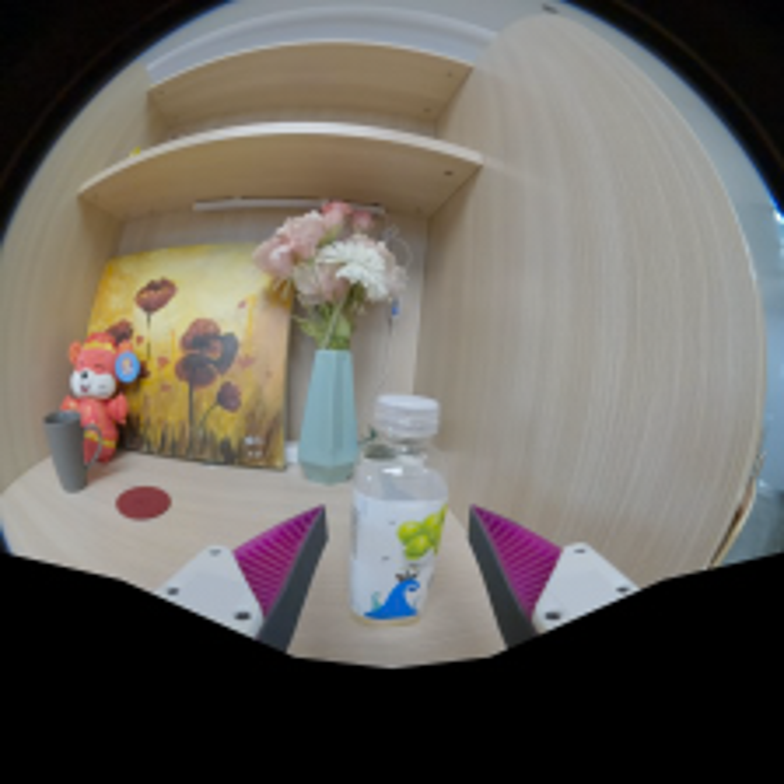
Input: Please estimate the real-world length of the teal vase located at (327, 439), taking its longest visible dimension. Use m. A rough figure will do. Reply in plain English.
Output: The longest side of the teal vase located at (327, 439) is approximately 0.19 m.
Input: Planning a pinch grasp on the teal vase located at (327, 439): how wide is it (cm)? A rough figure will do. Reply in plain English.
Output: For the teal vase located at (327, 439), the width is 7 cm.
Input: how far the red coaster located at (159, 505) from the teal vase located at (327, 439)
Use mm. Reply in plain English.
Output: Measured in 3D, the distance from the red coaster located at (159, 505) to the teal vase located at (327, 439) is 265 mm.
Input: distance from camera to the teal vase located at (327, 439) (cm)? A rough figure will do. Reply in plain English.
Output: From where the picture was taken, the teal vase located at (327, 439) is about 43 cm away.
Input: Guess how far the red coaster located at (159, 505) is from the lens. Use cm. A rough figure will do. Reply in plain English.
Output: The z-distance from the camera to the red coaster located at (159, 505) is 28 cm.
